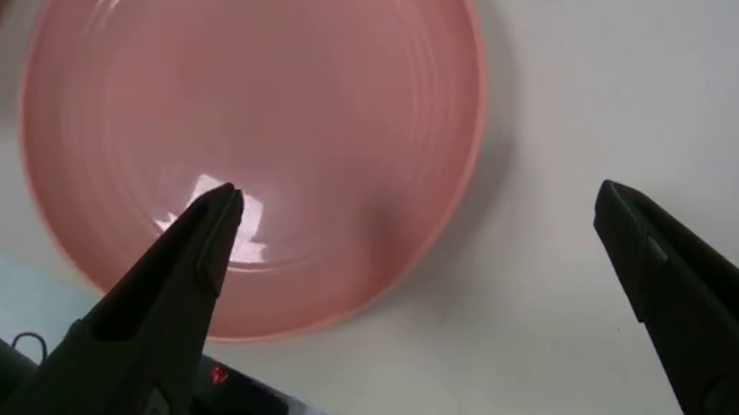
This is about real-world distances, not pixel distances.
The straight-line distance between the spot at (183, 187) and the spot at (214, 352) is 0.068 m.
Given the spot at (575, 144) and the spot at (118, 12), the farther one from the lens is the spot at (118, 12).
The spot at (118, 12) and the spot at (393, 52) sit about 0.121 m from each other.
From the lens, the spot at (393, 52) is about 0.177 m away.
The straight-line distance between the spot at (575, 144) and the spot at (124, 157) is 0.180 m.
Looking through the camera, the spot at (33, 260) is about 0.204 m away.
